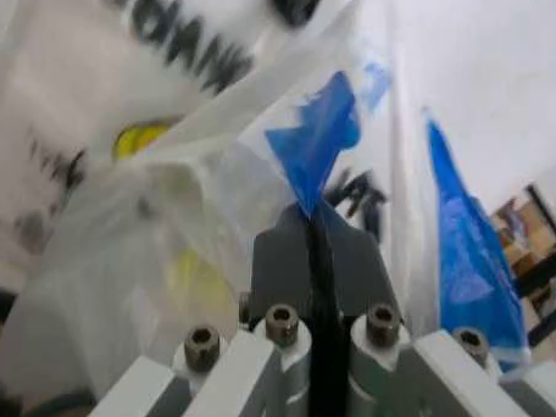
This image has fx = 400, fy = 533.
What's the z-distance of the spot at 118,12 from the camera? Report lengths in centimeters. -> About 30.4 centimeters
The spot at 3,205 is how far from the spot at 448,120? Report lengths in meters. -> About 0.494 meters
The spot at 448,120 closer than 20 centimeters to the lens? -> Nope
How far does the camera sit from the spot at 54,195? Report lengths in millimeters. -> About 370 millimeters
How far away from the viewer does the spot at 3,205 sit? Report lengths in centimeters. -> About 37.3 centimeters
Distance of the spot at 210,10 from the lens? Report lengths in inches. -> About 12.6 inches
